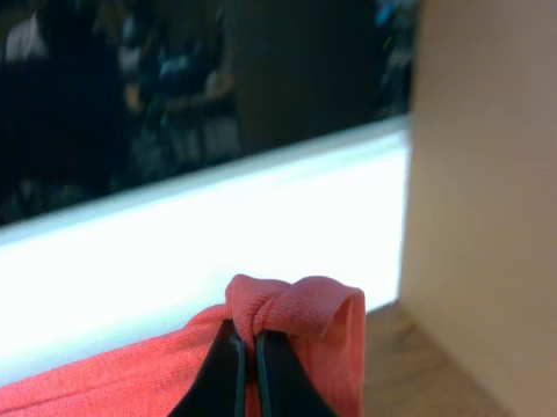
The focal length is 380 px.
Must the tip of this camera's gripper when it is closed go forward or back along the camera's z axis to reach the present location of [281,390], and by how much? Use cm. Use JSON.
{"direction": "back", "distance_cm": 3.5}

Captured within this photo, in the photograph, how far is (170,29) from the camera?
0.46 m

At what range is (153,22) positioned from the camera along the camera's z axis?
45.2cm

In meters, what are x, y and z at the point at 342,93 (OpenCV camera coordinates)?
(0.098, -0.179, 0.590)

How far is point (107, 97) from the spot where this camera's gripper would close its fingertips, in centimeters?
46.4

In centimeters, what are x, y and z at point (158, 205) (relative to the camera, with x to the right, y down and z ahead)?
(-16.4, -0.4, 50.3)

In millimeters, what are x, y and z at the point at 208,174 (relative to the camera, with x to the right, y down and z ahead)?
(-105, -51, 553)

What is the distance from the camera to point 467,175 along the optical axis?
54.9 centimetres

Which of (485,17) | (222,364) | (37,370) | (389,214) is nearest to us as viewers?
(222,364)

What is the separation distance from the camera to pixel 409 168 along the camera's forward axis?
64.3 centimetres

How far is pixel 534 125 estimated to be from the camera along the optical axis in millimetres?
450

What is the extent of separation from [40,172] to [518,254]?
63.9 cm

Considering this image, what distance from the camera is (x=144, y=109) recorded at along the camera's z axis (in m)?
0.49

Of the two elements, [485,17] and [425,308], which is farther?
[425,308]

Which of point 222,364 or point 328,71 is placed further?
point 328,71

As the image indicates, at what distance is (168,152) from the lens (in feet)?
1.73

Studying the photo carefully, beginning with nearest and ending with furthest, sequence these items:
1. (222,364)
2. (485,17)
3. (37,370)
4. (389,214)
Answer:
(222,364), (485,17), (37,370), (389,214)

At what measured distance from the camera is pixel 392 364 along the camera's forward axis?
27.13 inches

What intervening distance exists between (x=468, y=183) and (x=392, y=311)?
344mm

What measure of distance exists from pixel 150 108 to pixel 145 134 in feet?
0.12

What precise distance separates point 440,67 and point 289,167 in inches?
9.74

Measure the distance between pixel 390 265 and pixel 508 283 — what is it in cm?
21.8

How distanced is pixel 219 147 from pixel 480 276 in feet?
1.41

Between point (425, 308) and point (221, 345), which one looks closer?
point (221, 345)

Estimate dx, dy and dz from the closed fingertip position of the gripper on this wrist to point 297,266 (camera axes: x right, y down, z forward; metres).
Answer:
(0.039, 0.064, 0.547)

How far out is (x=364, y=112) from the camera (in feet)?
2.03

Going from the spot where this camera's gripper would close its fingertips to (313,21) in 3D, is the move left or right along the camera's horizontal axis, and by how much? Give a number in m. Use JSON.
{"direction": "right", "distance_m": 0.056}
